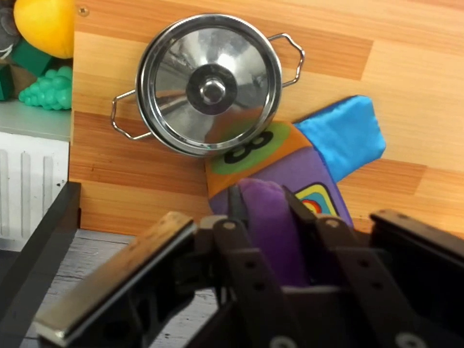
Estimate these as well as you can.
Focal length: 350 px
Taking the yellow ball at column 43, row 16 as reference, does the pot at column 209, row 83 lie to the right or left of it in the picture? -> Right.
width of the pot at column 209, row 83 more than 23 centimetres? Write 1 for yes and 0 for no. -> 0
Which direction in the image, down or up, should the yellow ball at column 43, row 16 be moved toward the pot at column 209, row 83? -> Down.
